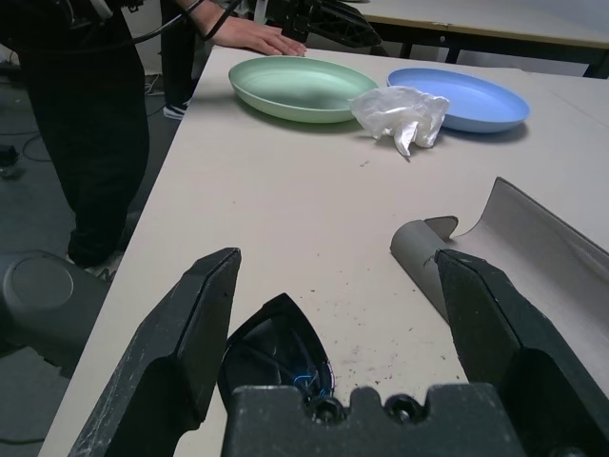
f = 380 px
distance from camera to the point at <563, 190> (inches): 14.7
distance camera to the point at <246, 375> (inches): 7.0
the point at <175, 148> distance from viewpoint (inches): 13.2
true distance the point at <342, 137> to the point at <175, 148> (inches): 6.7
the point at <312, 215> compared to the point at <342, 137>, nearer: point at <312, 215>
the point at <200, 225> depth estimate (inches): 10.3
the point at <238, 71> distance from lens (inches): 18.7
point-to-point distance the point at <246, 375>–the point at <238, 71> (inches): 15.8
